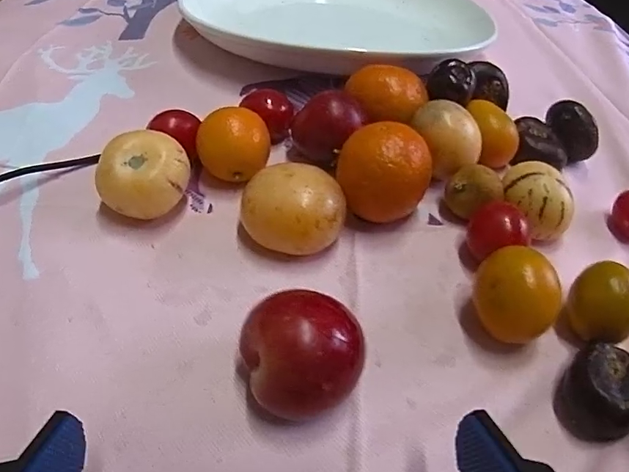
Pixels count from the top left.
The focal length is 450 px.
<question>Seen from the wrist camera, is moving the dark purple fruit located at 604,390 toward the empty white oval plate located at 334,13 a move to the right or to the left?</question>
<answer>Left.</answer>
<question>From this view, does the red plum appear wider than 22 mm? Yes or no?</question>
<answer>Yes.</answer>
<question>depth check: moving the empty white oval plate located at 334,13 to the red plum, does it go closer to the camera or farther from it?</question>
<answer>Closer.</answer>
<question>Someone wants to drag the dark purple fruit located at 604,390 to the red plum. Do they drag it right or left in the picture?</question>
<answer>Left.</answer>
<question>If the dark purple fruit located at 604,390 were slid to the empty white oval plate located at 334,13, which way would it move in the image, down or up?</question>
<answer>Up.</answer>
<question>In the image, is the red plum down or up with respect to the empty white oval plate located at 334,13?</question>
<answer>Down.</answer>
